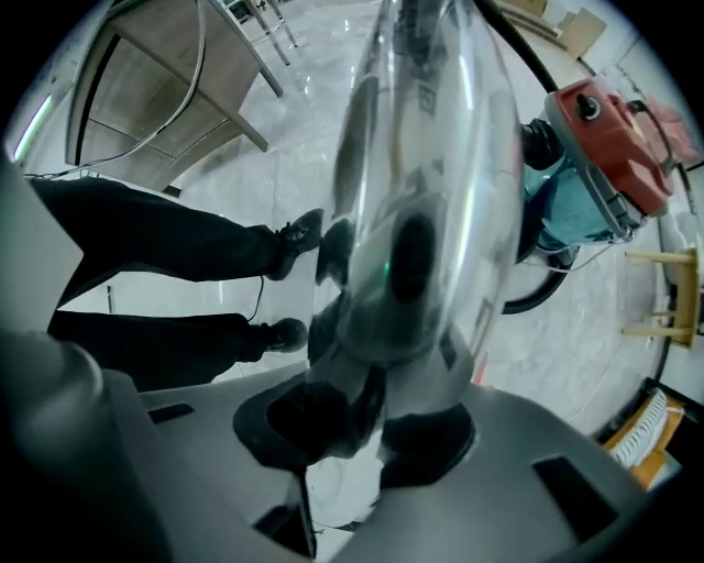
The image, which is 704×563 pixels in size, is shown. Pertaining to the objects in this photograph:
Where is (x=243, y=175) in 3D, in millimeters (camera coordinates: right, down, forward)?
(-483, -472, 584)

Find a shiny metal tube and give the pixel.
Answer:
[417,198]

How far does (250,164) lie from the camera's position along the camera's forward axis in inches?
22.71

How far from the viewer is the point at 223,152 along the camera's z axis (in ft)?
2.039

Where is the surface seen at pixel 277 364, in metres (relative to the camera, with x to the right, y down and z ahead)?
(-0.284, 0.311, 0.560)

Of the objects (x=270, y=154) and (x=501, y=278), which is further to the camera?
(x=270, y=154)

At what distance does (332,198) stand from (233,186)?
0.510 m

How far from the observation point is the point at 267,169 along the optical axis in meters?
0.555

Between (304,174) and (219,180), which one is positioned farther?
(219,180)

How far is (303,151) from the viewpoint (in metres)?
0.523

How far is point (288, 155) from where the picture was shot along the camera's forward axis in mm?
535

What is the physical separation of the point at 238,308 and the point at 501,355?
965 millimetres

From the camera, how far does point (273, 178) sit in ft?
1.801

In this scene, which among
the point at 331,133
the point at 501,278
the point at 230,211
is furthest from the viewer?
the point at 230,211

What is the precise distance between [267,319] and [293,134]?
2.453 feet

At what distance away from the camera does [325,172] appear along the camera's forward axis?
1.659 ft

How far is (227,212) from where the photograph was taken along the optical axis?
603mm

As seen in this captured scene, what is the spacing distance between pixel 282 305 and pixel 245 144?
2.615ft
